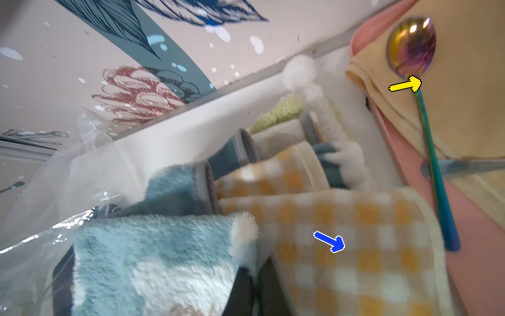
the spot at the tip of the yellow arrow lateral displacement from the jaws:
0.17 m to the right
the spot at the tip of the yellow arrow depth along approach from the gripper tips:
0.13 m
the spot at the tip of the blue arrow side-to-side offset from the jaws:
0.05 m to the right
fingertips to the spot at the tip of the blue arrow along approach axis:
0.01 m
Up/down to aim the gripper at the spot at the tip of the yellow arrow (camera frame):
up
